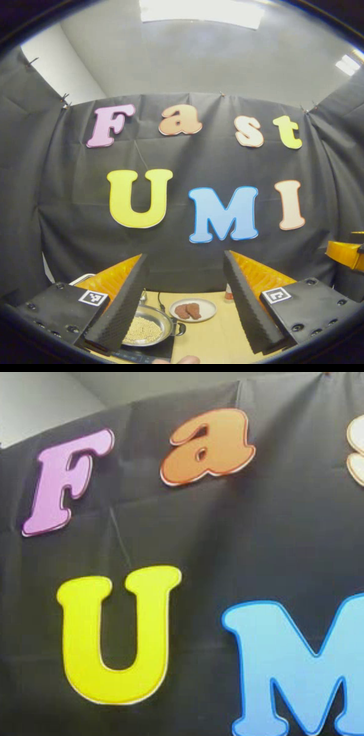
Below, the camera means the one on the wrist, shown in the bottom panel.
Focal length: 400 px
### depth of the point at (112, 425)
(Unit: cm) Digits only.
104.5

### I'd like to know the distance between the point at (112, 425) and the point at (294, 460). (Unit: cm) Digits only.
53.9

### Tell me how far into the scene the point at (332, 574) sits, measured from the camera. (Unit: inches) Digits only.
26.4

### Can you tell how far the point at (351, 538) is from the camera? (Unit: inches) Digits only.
26.8

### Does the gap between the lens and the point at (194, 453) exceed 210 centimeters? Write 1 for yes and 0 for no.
0

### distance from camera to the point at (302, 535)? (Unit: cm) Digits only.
72.2

